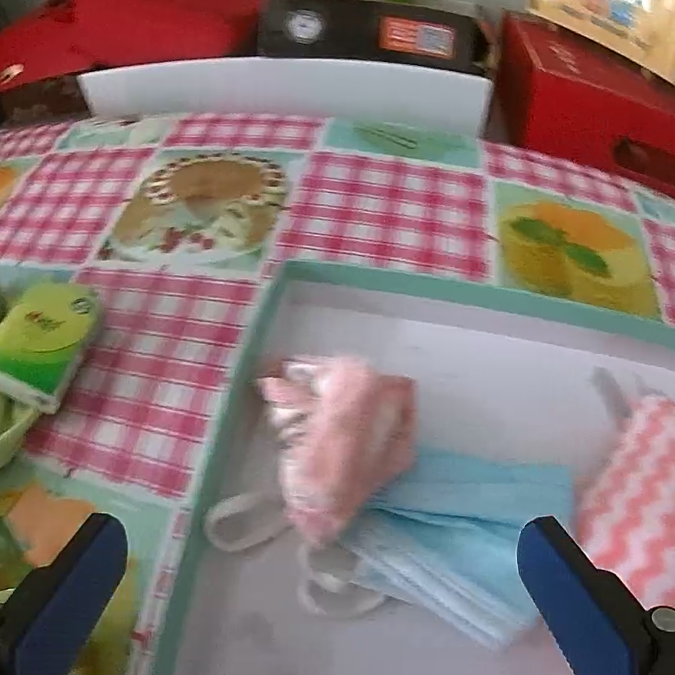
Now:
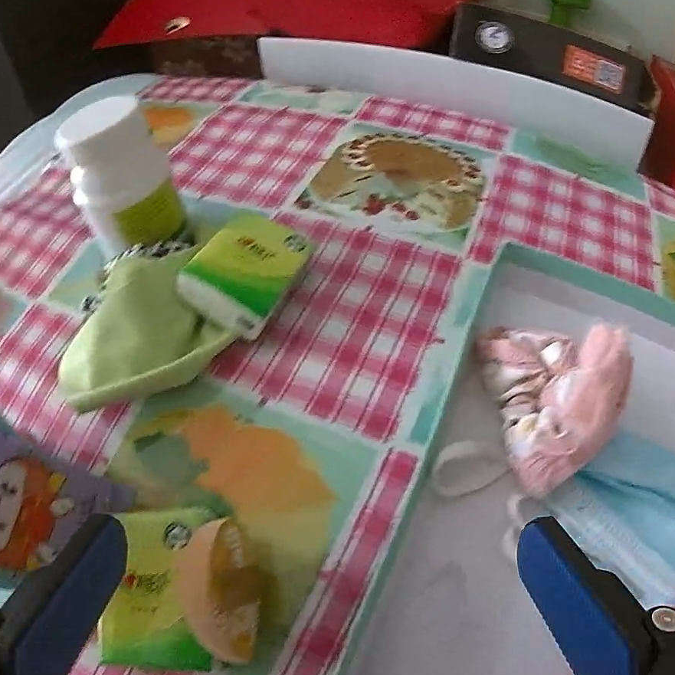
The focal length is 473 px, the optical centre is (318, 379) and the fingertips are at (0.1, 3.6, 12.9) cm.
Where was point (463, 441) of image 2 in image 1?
[240, 495]
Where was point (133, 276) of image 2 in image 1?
out of view
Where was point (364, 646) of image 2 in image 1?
out of view
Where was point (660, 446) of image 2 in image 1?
[483, 459]
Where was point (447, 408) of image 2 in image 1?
[216, 464]
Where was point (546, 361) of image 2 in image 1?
[318, 395]
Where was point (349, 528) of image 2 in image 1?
[153, 589]
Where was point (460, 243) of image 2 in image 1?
[254, 264]
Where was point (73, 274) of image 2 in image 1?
out of view
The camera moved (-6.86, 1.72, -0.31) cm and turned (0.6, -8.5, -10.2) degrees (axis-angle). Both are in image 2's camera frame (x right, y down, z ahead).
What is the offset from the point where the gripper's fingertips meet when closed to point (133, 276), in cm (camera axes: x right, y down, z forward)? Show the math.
In image 1: out of view, so can't triangulate
Estimated depth ≈ 21.7 cm
Right of the camera ≈ -9.1 cm
Down from the camera ≈ -5.1 cm
From the fingertips = (right, down, depth) - fingertips = (-9.1, -5.1, 21.7) - (0.1, 3.6, 12.9) = (-9.2, -8.7, 8.8) cm
Would closing now pinch that exact spot? no
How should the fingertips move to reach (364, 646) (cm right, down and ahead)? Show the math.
In image 1: out of view, so can't triangulate
Estimated depth ≈ 15.4 cm
Right of the camera ≈ 1.7 cm
Down from the camera ≈ 9.8 cm
From the fingertips = (right, down, depth) - fingertips = (1.7, 9.8, 15.4) - (0.1, 3.6, 12.9) = (1.6, 6.2, 2.5) cm
Would closing now pinch that exact spot? no
